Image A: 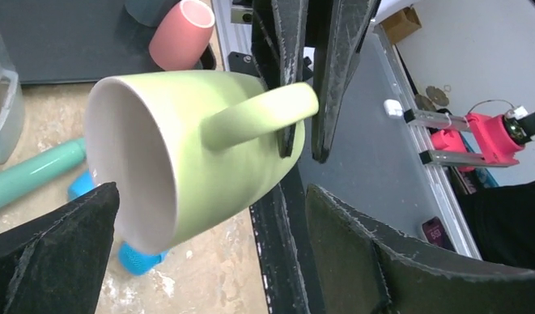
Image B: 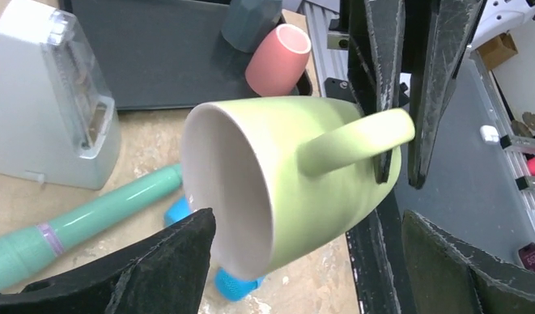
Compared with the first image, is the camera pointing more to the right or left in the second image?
left
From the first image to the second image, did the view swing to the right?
no
